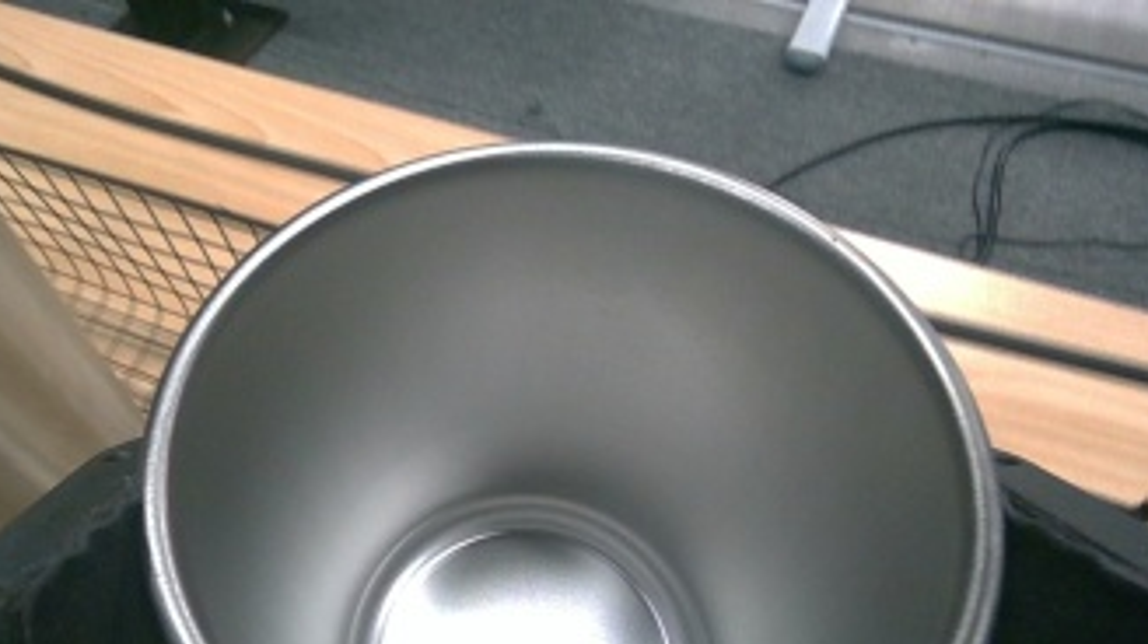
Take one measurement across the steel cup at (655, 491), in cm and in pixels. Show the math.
Actual span ≈ 8.1 cm
Opposite edges: (145, 491), (995, 491)
Apparent span = 995 − 145 = 850 px
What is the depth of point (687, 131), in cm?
127.2
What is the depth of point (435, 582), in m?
0.12
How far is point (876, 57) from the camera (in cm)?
134.1
